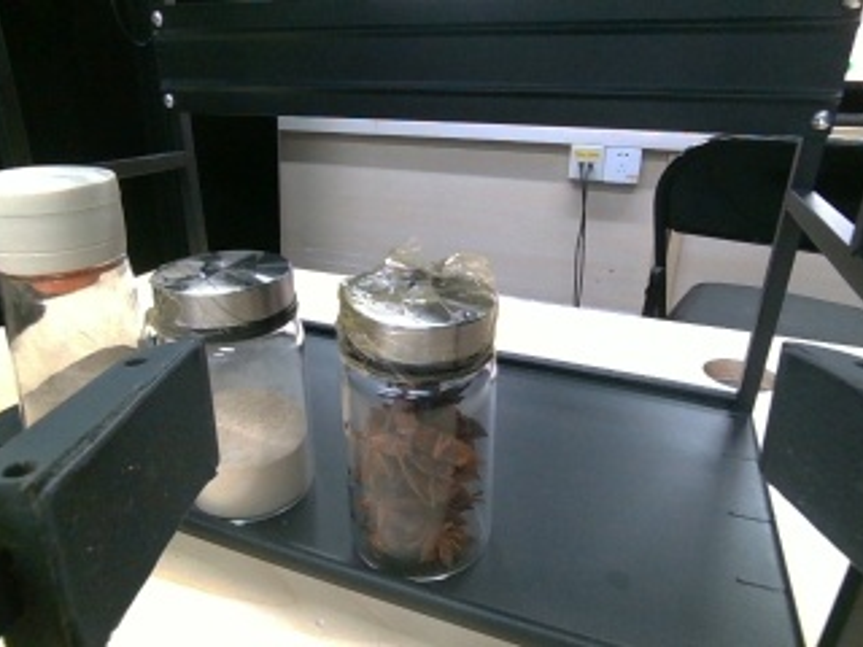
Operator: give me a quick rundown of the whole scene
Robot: Glass containers with dry contents stand on and beside a black metal rack shelf, with dark gripper jaws at both sides of the view. Behind the rack there's a pale surface, a black chair and a light wall with power sockets.
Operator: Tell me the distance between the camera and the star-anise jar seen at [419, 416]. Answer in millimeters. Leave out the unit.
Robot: 223
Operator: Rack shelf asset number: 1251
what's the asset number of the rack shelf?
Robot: The rack shelf's asset number is 1251.
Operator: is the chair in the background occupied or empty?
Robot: Empty
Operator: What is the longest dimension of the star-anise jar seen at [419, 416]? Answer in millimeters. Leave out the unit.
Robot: 141
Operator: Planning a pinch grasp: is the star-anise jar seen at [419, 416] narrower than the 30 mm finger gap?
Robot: No.
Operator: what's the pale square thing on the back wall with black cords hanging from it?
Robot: It's a power socket with cables plugged in.
